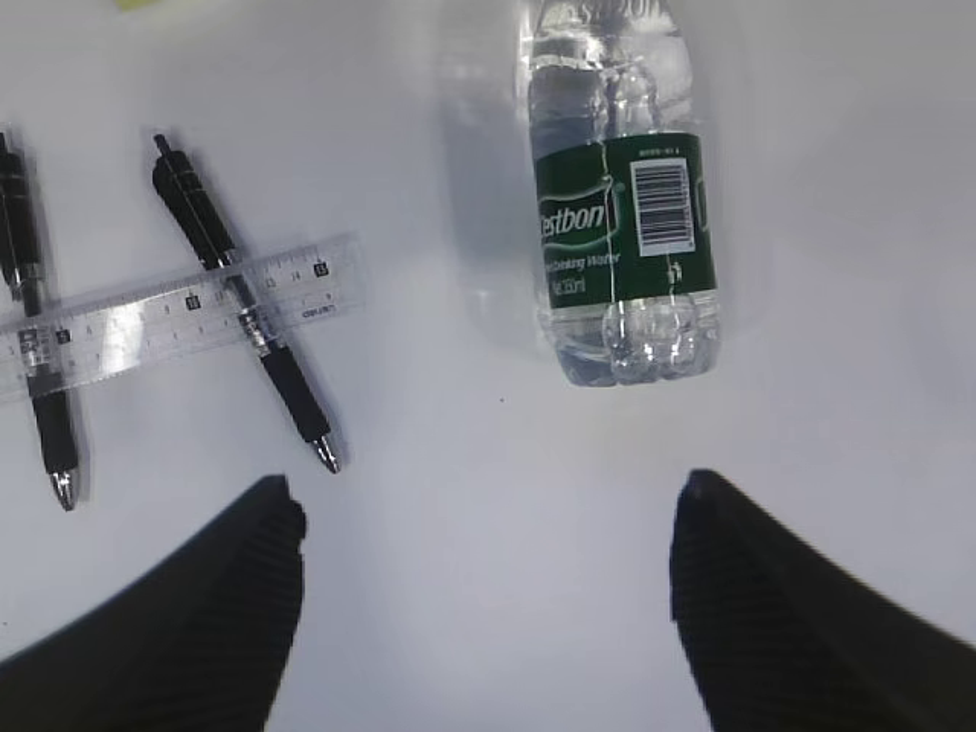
Prompt: Does the ruler near column 93, row 342 lie left or right of the jaws?
Response: Left.

Prompt: From the wrist camera view, is the bottle near column 632, row 313 on the gripper's left side?
Response: No.

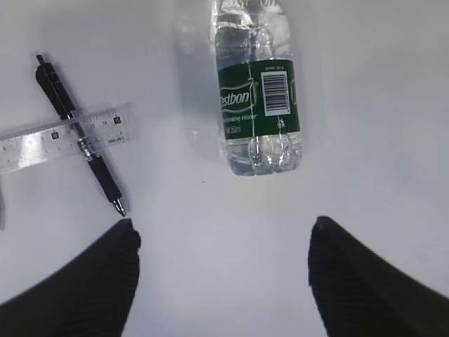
Prompt: Does the ruler near column 31, row 147 lie left or right of the jaws?
Response: Left.

Prompt: From the wrist camera view, is the bottle near column 255, row 63 on the gripper's left side?
Response: No.

